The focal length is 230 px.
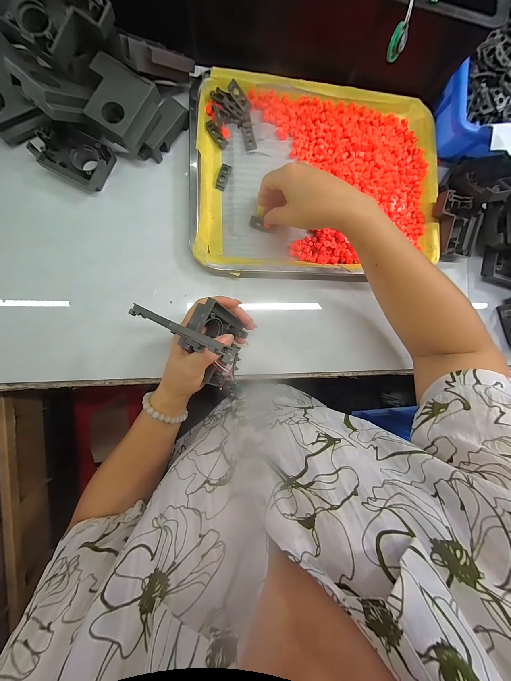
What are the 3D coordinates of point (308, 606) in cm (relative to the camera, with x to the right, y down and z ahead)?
(3.4, 16.7, 14.4)

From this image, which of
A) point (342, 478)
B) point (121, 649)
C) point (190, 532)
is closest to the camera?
point (121, 649)

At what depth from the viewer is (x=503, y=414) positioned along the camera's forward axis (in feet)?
0.631

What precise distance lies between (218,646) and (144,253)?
1.140 feet

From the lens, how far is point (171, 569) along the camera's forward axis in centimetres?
15.9

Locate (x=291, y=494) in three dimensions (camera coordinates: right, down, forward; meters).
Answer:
(0.031, 0.132, 0.196)

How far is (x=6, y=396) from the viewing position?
13.34 inches

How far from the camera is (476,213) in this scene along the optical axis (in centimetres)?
33.3

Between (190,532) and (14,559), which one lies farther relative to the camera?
(14,559)

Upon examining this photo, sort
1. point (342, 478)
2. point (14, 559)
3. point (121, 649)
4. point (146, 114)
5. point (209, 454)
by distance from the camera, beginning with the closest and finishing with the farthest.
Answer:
1. point (121, 649)
2. point (342, 478)
3. point (209, 454)
4. point (146, 114)
5. point (14, 559)

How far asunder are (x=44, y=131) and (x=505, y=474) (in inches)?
22.05

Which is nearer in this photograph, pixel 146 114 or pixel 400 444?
pixel 400 444

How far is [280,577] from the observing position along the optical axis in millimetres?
154

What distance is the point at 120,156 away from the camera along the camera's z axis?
0.295m

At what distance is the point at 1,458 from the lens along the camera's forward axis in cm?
33.1

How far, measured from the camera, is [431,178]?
336 millimetres

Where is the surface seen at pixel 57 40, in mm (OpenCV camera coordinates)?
(-200, -303, 231)

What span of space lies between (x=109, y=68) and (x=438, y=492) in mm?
529

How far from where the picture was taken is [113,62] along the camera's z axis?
257 millimetres

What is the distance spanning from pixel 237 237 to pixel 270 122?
0.553ft

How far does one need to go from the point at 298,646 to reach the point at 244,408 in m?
0.192

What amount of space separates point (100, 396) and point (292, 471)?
0.681m

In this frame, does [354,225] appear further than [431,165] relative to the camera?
No
